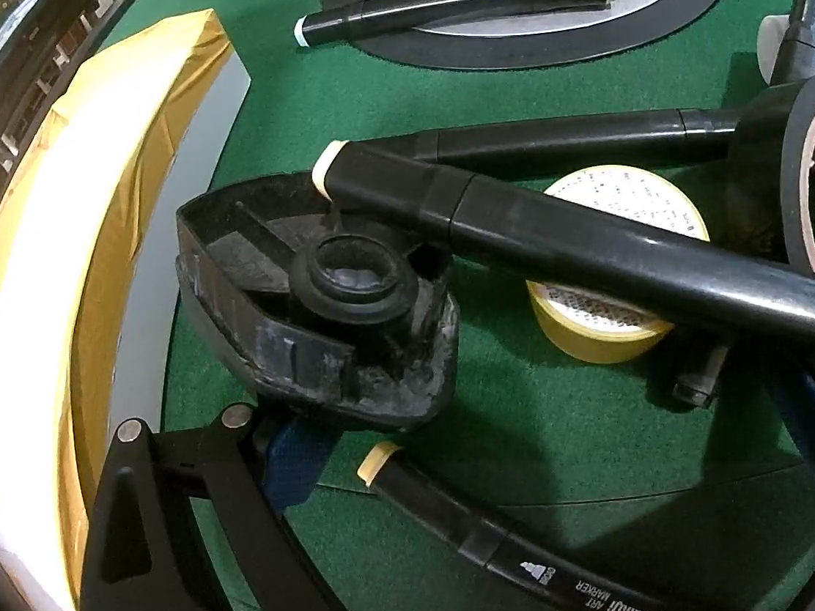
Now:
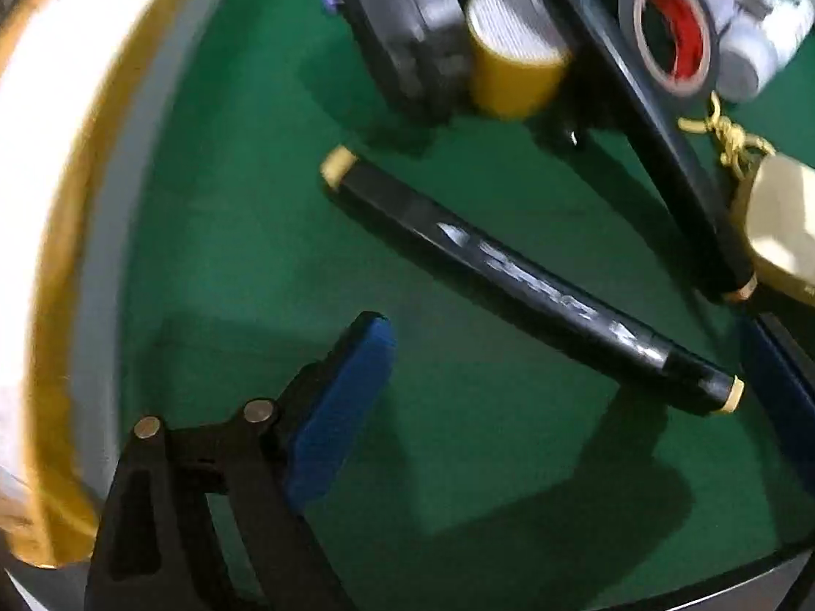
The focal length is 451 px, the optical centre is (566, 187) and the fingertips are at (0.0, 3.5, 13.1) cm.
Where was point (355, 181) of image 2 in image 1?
[389, 488]
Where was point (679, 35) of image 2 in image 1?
out of view
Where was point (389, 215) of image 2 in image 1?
[445, 539]
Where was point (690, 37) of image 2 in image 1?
out of view
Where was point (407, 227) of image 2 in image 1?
[472, 557]
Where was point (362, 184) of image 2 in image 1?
[404, 495]
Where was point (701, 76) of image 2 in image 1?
out of view
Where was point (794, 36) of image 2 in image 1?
out of view
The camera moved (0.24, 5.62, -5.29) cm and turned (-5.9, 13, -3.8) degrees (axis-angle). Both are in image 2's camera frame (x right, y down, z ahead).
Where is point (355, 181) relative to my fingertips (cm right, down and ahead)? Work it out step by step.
In image 1: (389, 488)
Lens distortion: too large to triangulate
Estimated depth ≈ 12.1 cm
Right of the camera ≈ -6.1 cm
Down from the camera ≈ -0.2 cm
Offset = (right, down, depth) - fingertips = (-6.1, -0.2, 12.1) - (0.0, 3.5, 13.1) = (-6.1, -3.7, -1.0) cm
Between the fingers? no
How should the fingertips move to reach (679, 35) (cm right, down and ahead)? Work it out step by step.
In image 1: out of view, so can't triangulate
Estimated depth ≈ 17.1 cm
Right of the camera ≈ 4.6 cm
Down from the camera ≈ -6.2 cm
Offset = (right, down, depth) - fingertips = (4.6, -6.2, 17.1) - (0.0, 3.5, 13.1) = (4.6, -9.7, 4.0) cm
Between the fingers? no
